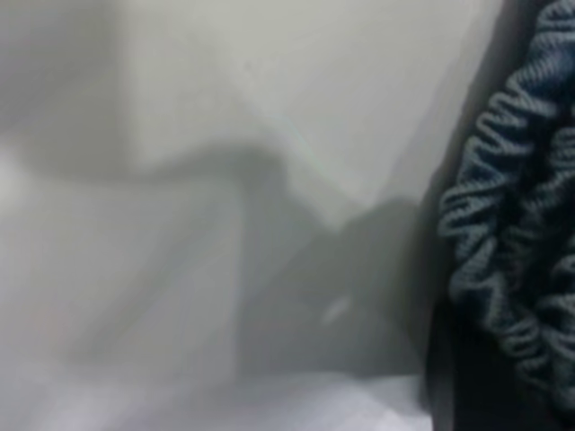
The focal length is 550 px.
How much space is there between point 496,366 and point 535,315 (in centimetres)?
1.9

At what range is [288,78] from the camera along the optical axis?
0.299ft

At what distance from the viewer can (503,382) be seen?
95 mm

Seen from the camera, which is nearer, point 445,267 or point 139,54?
point 139,54

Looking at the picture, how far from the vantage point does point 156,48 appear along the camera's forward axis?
81 mm

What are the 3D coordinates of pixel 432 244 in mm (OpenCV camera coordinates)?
(31, 5, 123)

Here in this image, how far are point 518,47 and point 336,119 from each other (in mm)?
42

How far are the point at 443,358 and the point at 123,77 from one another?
3.10 inches

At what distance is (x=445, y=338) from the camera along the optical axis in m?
0.11

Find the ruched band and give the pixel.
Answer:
(512, 225)

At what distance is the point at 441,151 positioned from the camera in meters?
0.11

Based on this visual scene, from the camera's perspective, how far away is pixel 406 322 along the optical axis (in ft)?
0.43

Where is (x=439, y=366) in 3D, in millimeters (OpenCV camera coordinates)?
(30, 30, 113)

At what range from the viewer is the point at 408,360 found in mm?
136

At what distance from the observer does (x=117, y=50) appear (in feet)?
0.26

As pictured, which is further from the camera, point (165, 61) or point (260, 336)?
point (260, 336)
